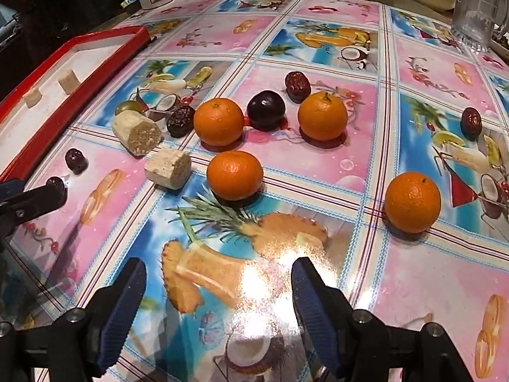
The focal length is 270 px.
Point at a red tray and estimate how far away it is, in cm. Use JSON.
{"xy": [9, 113], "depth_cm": 33.9}
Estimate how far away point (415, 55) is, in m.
0.225
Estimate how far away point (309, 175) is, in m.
0.171
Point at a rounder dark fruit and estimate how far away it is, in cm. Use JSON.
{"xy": [265, 107], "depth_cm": 18.8}
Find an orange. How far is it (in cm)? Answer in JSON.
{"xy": [414, 203], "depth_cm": 11.5}
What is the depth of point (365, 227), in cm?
14.3
